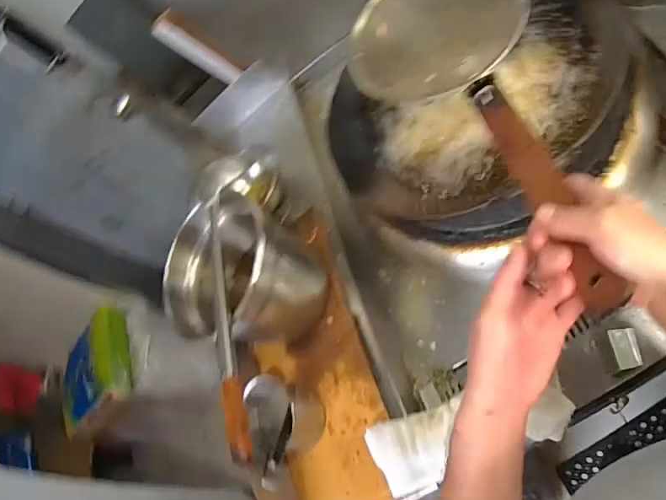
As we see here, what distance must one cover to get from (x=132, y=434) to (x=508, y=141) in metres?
1.750

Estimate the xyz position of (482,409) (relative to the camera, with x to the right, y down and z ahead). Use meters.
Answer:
(0.109, 0.123, 0.368)

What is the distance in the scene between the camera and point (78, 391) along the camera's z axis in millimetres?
1670

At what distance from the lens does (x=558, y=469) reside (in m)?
1.174

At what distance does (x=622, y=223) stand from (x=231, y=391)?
19.22 inches

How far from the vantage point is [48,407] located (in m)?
1.794

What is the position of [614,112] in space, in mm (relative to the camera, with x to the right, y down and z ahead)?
(356, -180, 577)

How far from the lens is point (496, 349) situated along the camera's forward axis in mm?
358

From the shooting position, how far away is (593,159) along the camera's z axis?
1.943ft

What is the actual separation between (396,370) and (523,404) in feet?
1.567

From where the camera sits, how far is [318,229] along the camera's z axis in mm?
906

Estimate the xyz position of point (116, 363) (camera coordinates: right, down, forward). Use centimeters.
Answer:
(-77.4, 38.9, 166.8)

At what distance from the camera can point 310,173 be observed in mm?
996

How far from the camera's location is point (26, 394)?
5.955 ft

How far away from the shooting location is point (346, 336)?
0.814m
